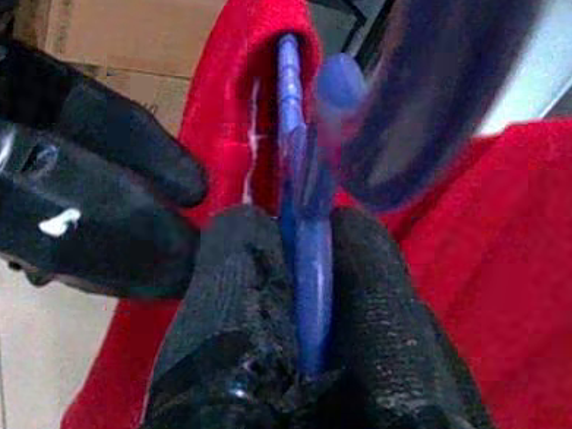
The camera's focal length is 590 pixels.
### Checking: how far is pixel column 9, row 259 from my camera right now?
It's 11.7 cm away.

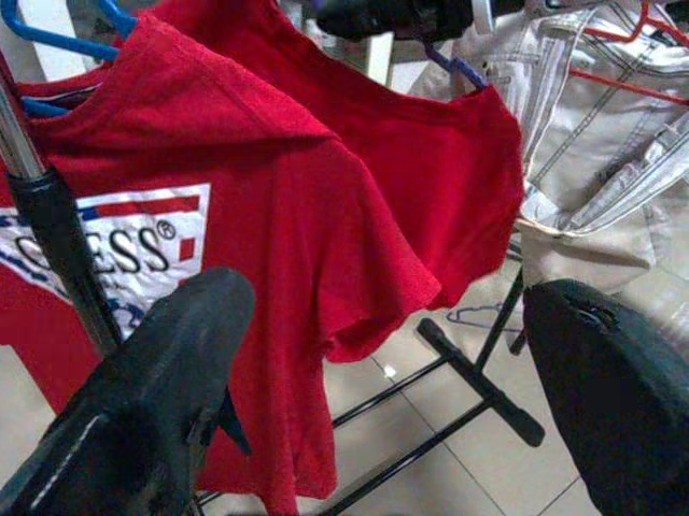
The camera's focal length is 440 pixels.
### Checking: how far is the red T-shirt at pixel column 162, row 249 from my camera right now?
It's 32.5 cm away.

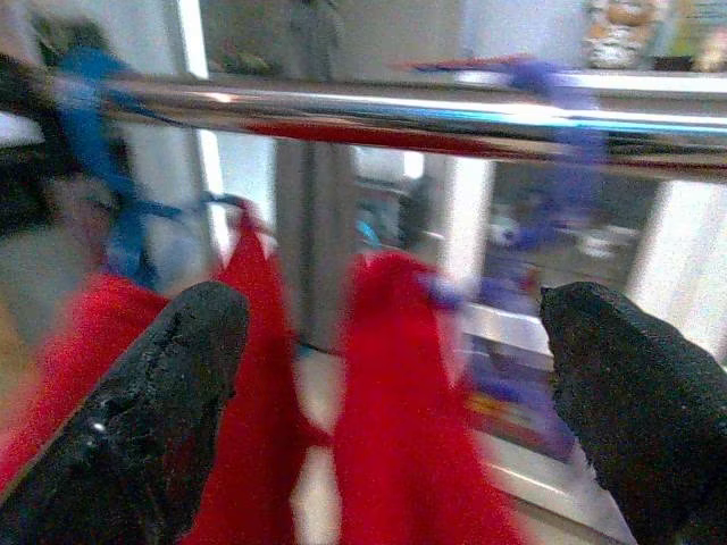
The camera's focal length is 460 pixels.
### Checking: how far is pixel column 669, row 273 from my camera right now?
It's 69.8 cm away.

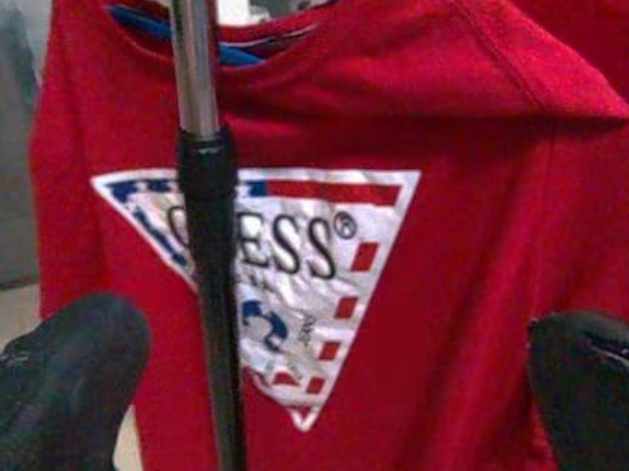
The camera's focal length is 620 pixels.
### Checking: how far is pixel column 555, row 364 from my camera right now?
It's 9.3 cm away.

